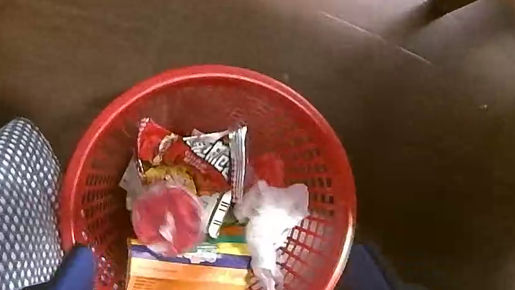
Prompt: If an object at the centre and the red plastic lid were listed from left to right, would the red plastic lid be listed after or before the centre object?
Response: Before

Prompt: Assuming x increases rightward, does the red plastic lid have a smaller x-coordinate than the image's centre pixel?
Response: Yes

